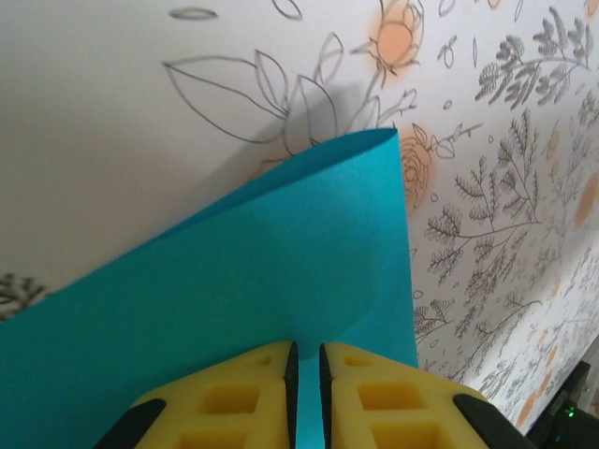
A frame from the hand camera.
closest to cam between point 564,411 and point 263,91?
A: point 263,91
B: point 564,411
A
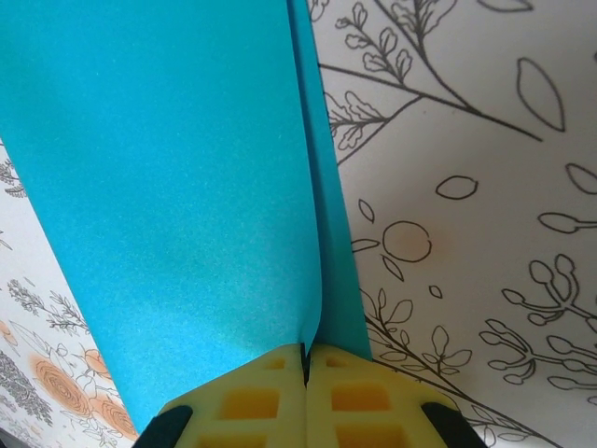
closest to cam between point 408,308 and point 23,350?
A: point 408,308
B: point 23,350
A
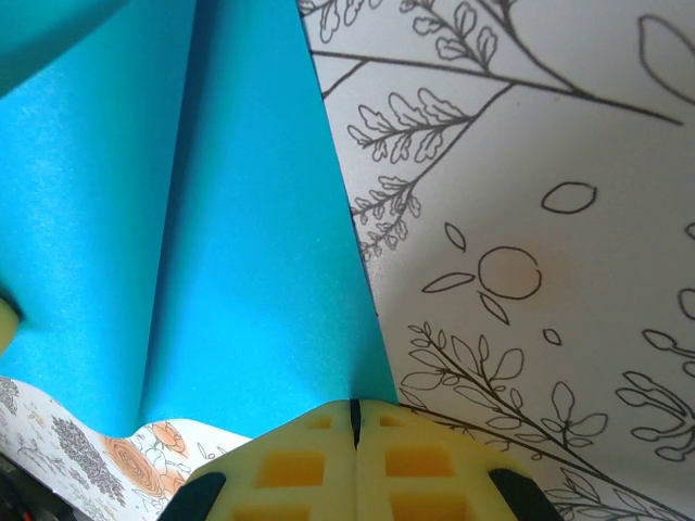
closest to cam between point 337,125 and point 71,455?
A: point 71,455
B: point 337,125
B
